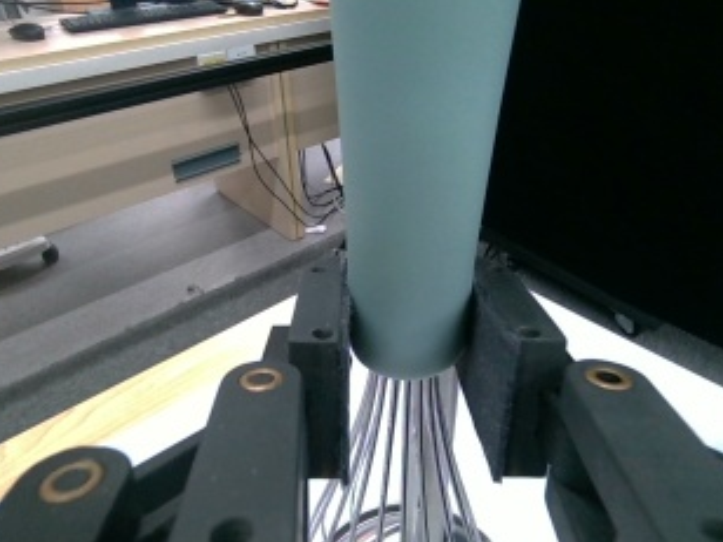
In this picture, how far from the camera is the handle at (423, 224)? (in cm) 8.1 cm.
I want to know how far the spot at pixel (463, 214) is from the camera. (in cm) 8.3 cm.
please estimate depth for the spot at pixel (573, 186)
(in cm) 118.6 cm.
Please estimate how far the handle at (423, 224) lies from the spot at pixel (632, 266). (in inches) 48.9 in.
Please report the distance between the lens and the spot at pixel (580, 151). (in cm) 113.3 cm.
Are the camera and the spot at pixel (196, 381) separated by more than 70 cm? No.
